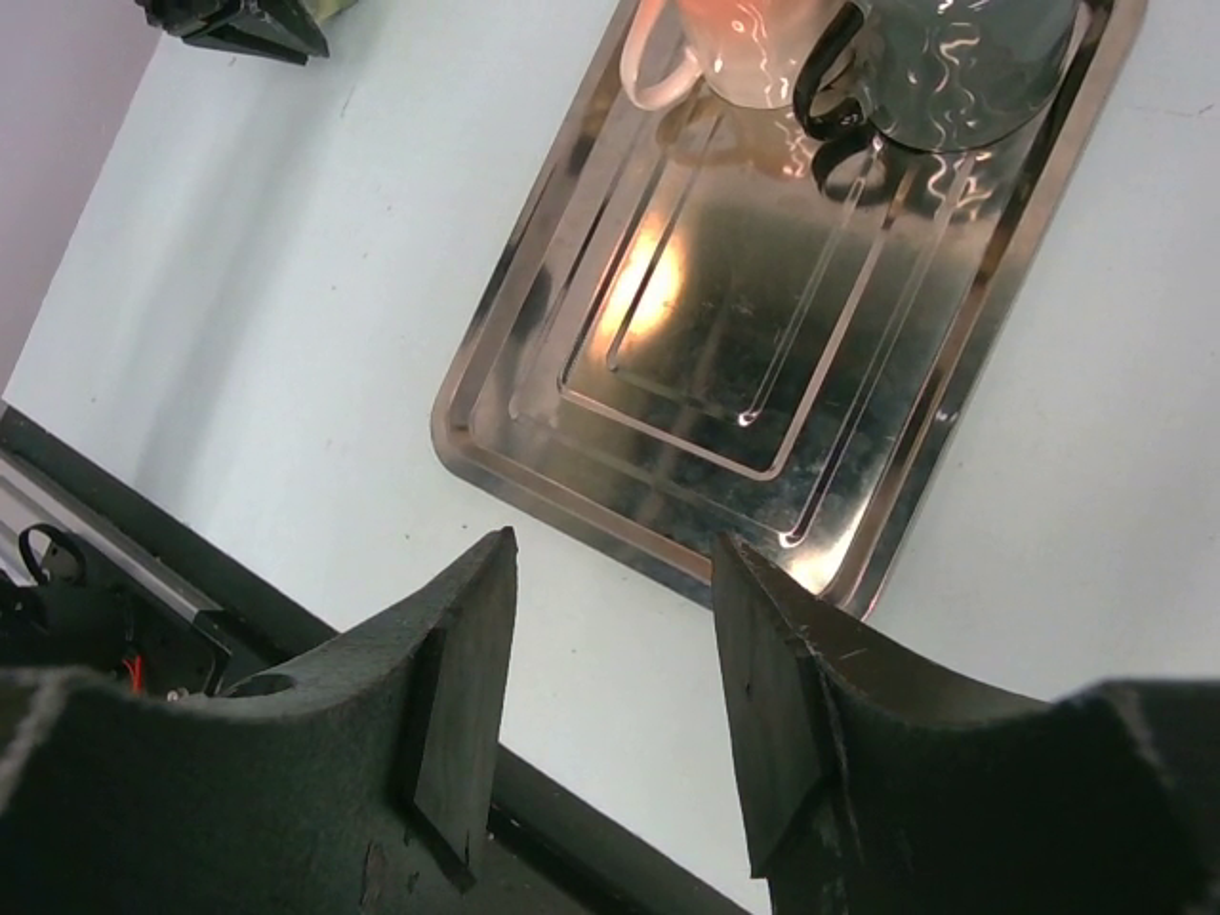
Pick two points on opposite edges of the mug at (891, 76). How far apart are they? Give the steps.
Actual span: about 11.2 cm
Edges: (799, 76), (1060, 76)
Span in the image = 1060 - 799 = 261 px
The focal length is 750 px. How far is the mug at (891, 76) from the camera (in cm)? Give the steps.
Distance = focal length * actual span / span in the image = 750 * 11.2 / 261 = 32.2 cm
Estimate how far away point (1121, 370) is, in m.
0.302
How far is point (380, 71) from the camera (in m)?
0.507
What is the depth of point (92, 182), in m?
0.651
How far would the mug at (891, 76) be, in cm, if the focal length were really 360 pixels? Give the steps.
Distance = focal length * actual span / span in the image = 360 * 11.2 / 261 = 15.4 cm
